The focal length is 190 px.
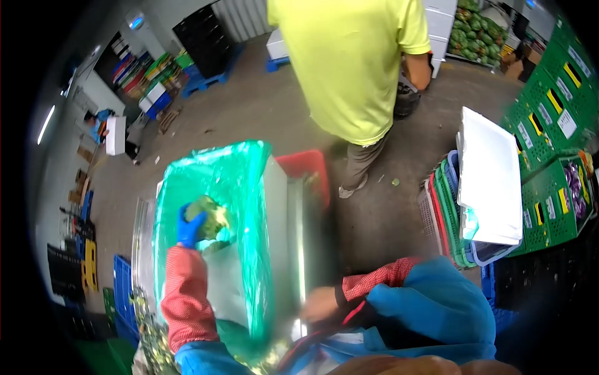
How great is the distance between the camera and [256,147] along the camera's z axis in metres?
0.485

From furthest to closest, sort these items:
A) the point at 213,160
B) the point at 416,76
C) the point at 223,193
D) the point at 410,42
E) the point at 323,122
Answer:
the point at 323,122, the point at 223,193, the point at 213,160, the point at 416,76, the point at 410,42

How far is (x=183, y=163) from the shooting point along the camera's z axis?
513 mm

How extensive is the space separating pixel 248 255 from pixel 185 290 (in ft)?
0.542

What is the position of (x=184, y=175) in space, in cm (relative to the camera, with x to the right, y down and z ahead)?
(-45.6, -3.8, 52.3)

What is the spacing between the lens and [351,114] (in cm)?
58.1

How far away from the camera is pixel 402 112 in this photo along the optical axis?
1.483 meters

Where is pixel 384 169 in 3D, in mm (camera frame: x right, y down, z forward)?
(508, -130, 1467)

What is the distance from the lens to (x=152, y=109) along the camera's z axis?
189.0 centimetres

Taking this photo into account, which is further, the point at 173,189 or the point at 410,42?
the point at 173,189

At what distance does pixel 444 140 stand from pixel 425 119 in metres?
0.241

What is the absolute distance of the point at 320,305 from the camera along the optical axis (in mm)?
405

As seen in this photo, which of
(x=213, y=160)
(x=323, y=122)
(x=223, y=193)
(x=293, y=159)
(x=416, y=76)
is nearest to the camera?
(x=416, y=76)

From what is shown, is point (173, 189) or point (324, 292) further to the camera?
point (173, 189)

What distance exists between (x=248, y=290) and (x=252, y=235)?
0.398ft

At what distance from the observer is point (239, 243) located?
38.4 cm

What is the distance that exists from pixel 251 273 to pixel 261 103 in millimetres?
2000

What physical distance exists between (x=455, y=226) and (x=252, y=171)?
94.4 cm

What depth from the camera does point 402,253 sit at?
1.202 meters

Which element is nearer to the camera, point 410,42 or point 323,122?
point 410,42

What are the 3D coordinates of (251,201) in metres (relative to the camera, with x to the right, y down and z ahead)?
(-0.159, 0.035, 0.419)

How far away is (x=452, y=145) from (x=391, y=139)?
0.574 meters

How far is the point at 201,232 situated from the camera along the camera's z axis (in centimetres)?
37.8
